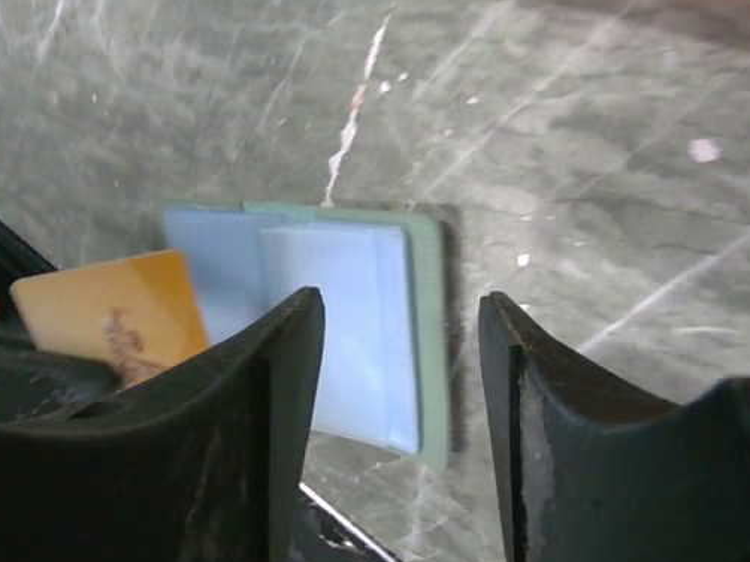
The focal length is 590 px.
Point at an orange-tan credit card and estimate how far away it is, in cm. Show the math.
Position in the image: (124, 313)
Endpoints: (34, 340), (196, 307)
Apparent size = √((196 - 34)² + (340 - 307)²) = 165 px
True size ≈ 5.4 cm
Depth = focal length × true size / apparent size = 590 × 5.4 / 165 = 19.3 cm
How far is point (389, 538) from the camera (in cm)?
27.2
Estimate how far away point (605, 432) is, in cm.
5.2
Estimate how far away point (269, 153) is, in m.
0.253
